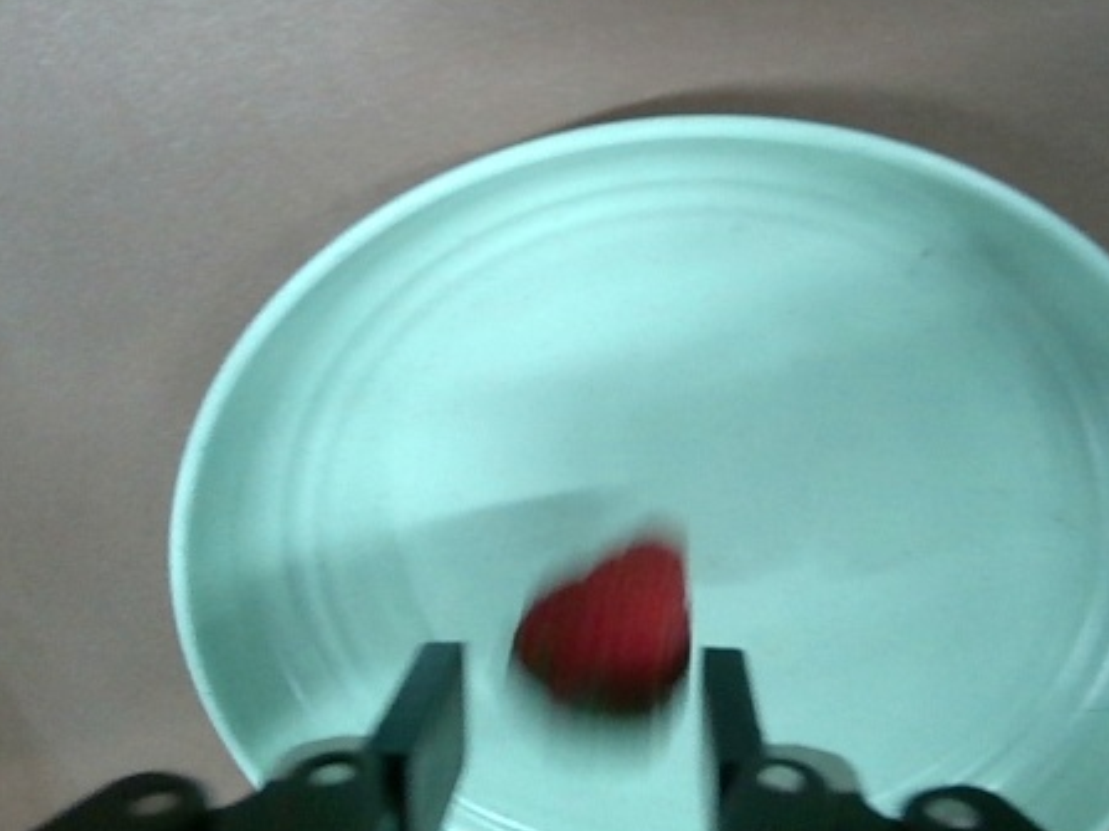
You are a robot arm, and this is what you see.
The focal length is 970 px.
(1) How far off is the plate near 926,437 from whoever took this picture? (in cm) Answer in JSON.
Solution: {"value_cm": 18.8}
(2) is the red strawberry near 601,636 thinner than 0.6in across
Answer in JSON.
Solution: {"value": false}
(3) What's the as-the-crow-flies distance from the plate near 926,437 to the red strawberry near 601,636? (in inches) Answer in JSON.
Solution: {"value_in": 2.9}
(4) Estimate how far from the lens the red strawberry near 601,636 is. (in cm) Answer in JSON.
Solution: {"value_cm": 16.4}
